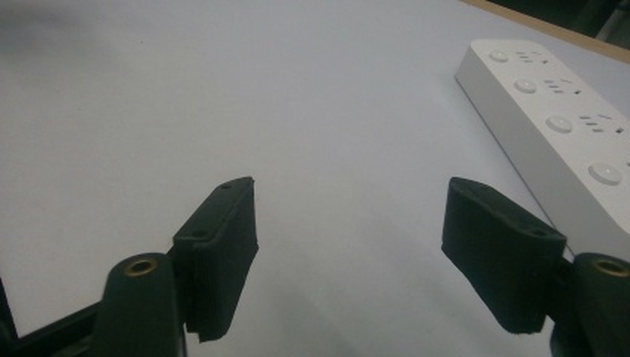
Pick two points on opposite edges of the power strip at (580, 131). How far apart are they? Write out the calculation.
Physical span ≈ 7.6 cm
Edge pixels: (518, 172), (614, 109)
Span in the image = sqrt((614 - 518)^2 + (172 - 109)^2) = 115 px
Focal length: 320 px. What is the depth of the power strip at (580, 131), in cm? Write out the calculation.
Distance = focal length * physical span / span in the image = 320 * 7.6 / 115 = 21.1 cm
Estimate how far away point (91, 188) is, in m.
0.185
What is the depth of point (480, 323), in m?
0.147
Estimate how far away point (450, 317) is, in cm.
14.8
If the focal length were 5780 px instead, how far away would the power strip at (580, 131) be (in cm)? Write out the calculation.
Distance = focal length * physical span / span in the image = 5780 * 7.6 / 115 = 382.0 cm
